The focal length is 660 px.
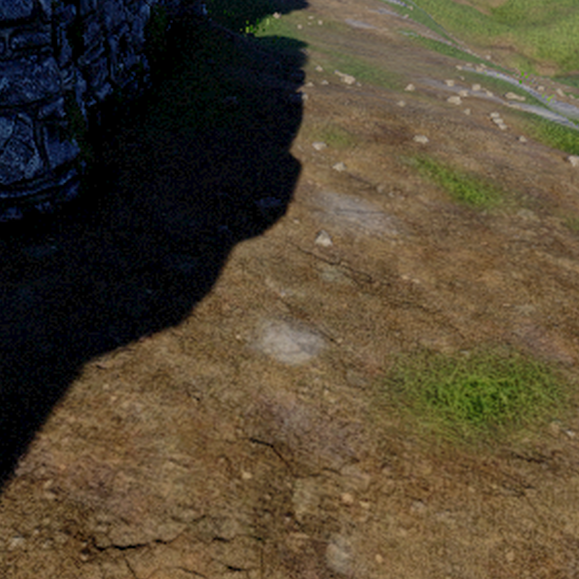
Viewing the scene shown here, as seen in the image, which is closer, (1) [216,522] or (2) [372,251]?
(1) [216,522]

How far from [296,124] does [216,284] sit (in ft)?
15.4

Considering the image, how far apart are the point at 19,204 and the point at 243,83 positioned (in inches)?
235

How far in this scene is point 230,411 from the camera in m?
5.15

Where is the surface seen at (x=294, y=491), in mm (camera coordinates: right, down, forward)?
(23, 1288, 4715)

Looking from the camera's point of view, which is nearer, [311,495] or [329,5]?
[311,495]

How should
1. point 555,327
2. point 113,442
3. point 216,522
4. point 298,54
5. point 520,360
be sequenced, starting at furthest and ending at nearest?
point 298,54, point 555,327, point 520,360, point 113,442, point 216,522

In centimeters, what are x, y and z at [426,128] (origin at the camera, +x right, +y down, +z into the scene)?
(234, -281, 1104)

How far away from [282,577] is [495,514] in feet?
5.40

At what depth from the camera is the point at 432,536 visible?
4685mm

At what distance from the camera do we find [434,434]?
5433 mm

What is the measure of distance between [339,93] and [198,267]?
685 cm

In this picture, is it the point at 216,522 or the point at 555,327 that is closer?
the point at 216,522

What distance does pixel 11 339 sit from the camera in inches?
210

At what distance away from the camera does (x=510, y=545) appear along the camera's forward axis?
15.7 ft

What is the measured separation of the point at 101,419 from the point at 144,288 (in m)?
1.57

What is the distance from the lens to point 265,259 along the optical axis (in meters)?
6.89

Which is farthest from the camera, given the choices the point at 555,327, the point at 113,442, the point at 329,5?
the point at 329,5

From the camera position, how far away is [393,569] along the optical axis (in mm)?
4428

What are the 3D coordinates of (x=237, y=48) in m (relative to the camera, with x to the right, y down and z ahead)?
(-1.21, -5.56, 14.31)

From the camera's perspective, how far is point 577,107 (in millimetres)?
21077

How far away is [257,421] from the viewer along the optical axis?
513 cm

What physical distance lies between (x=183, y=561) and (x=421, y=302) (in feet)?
11.9
